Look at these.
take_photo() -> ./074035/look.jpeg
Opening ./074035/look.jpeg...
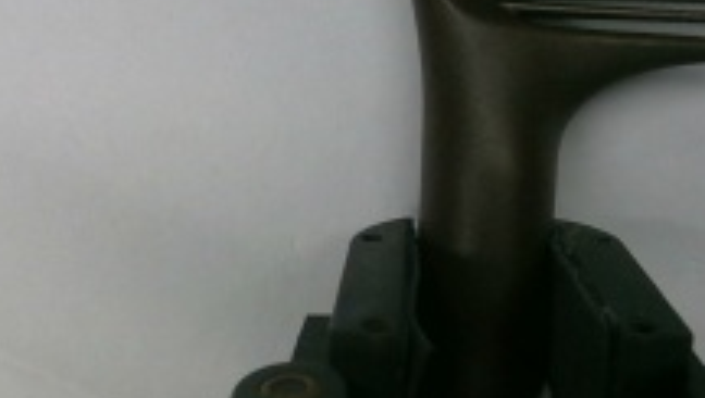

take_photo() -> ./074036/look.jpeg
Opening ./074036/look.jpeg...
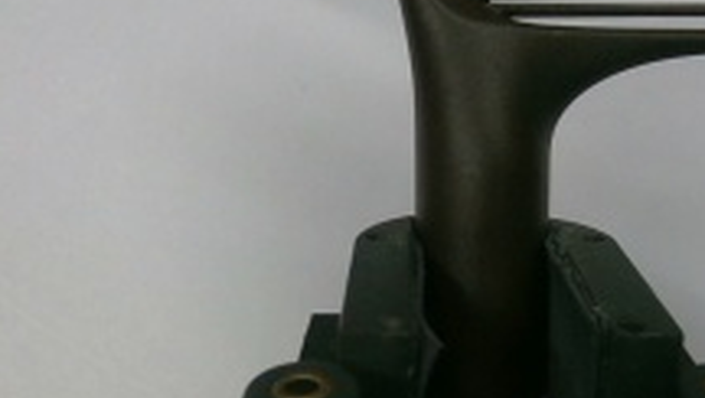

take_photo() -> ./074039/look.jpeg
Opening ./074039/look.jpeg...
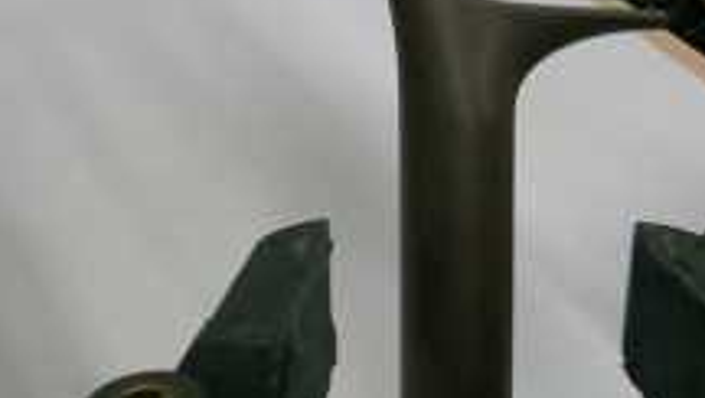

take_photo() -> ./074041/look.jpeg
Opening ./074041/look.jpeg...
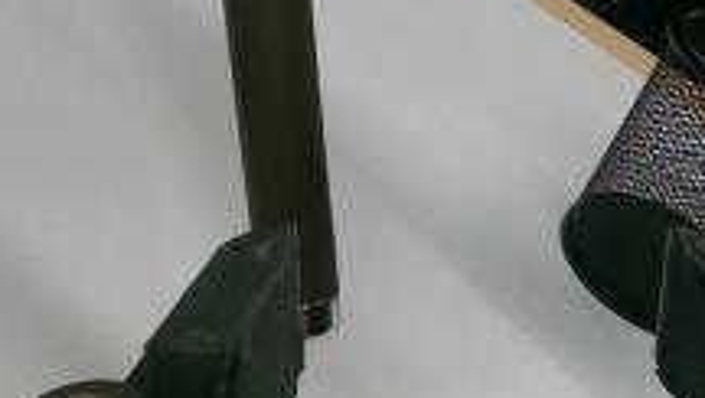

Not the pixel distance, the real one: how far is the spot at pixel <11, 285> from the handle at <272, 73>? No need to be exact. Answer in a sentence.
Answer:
My estimate is 12 centimeters.
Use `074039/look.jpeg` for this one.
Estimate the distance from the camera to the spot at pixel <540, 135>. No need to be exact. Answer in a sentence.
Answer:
It's roughly 33 centimeters from the lens.
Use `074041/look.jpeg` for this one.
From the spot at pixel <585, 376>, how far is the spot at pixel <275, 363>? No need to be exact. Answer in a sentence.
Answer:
That's roughly 18 centimeters.
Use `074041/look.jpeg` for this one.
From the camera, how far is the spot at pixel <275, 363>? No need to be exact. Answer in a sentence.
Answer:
It's about 8 centimeters away.
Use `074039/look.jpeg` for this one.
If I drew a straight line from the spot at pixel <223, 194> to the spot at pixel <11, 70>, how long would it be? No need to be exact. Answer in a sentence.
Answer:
It comes to 9 centimeters.
